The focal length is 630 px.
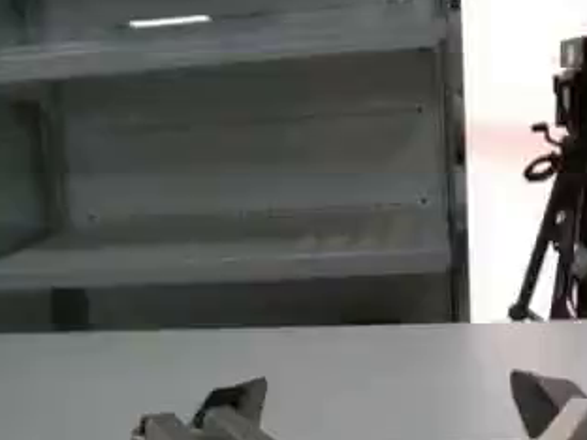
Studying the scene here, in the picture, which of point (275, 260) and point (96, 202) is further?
point (96, 202)

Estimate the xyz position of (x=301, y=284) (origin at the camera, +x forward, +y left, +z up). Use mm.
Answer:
(1426, -23, -149)

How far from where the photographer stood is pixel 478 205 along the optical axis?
1359mm

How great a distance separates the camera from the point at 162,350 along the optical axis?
1.857ft

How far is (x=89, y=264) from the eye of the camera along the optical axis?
3.939 ft

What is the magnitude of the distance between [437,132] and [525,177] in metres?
0.21

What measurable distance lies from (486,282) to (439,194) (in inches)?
9.53

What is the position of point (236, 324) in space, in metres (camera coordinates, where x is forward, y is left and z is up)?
(1.474, 0.130, -0.245)

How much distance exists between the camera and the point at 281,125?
4.599ft

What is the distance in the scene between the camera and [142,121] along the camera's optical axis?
1474mm

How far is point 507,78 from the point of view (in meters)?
1.32

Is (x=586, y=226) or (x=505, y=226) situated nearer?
(x=586, y=226)

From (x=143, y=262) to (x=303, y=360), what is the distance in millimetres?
720

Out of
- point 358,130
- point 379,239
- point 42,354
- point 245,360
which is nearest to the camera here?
point 245,360

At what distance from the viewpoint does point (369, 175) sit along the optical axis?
4.514 ft

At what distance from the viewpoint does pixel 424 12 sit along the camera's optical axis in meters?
1.32

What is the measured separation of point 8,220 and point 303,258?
2.275 ft

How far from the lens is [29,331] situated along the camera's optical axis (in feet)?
4.65

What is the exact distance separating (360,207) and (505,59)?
452 millimetres

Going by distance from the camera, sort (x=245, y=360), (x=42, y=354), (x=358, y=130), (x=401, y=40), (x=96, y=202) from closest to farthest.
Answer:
1. (x=245, y=360)
2. (x=42, y=354)
3. (x=401, y=40)
4. (x=358, y=130)
5. (x=96, y=202)

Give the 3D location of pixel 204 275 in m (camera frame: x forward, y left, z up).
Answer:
(1.112, 0.152, -0.098)

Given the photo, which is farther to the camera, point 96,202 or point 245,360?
point 96,202

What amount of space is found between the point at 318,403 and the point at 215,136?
1.07 metres
